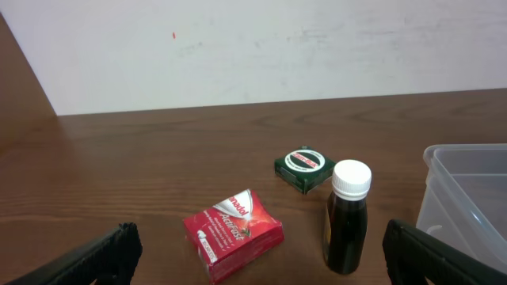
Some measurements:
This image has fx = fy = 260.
Query: which one is shorter in length in real life, the white ribbed cap @ (351, 172) or the green box @ (303, 167)?
Result: the white ribbed cap
Query: Does the container @ (463, 208) have to shift right or left so it's in the horizontal middle of the photo?
Result: left
Query: Which way along the image's horizontal axis does the green box @ (303, 167) need to go to meet the container @ (463, 208)? Reply with left or right.
Result: right
